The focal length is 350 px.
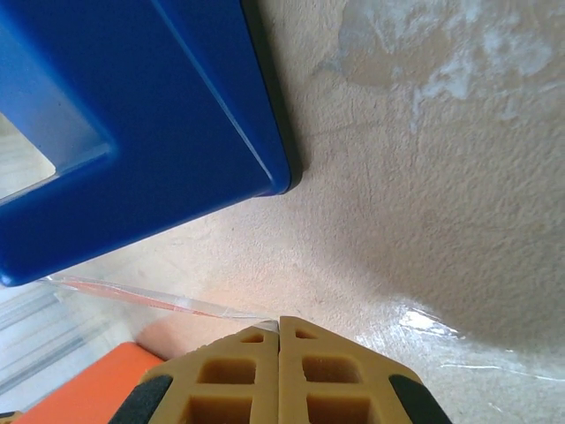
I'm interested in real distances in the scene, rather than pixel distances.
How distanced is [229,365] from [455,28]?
76 millimetres

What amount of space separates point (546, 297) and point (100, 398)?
312 millimetres

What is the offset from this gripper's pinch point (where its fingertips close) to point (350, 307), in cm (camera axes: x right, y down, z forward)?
(2.0, -0.5, 1.0)

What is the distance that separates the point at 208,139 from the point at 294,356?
0.159 feet

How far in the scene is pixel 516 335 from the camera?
0.233 ft

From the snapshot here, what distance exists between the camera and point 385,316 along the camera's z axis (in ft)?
0.312

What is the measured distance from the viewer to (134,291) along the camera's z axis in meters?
0.274

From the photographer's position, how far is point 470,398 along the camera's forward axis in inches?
3.39

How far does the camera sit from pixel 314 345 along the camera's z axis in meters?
0.076

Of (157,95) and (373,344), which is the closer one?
(157,95)

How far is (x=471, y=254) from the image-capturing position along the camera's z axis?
0.071m

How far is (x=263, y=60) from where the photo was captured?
0.084 meters

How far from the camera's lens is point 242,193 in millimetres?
82

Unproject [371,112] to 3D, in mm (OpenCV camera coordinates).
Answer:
(19, -21, 73)

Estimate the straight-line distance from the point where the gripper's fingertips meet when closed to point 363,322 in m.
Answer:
0.025

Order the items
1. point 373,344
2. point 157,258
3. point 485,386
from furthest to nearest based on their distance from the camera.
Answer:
1. point 157,258
2. point 373,344
3. point 485,386

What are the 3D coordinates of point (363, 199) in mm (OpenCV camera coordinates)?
(20, -3, 84)

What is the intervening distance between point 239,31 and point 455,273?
7.1 cm

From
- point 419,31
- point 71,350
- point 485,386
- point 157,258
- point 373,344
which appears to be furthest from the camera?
point 71,350

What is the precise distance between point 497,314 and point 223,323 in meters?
0.132

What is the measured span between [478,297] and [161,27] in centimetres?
8.4

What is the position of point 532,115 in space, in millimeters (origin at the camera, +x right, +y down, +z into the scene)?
(40, -15, 55)

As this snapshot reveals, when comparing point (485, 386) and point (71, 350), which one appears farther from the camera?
point (71, 350)

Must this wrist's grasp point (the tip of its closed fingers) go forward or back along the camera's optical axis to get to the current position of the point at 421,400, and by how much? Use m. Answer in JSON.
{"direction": "back", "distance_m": 0.037}

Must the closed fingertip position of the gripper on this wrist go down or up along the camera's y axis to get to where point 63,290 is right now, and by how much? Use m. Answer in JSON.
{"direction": "down", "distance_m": 0.113}

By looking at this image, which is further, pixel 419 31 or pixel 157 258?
pixel 157 258

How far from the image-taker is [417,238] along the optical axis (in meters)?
0.078
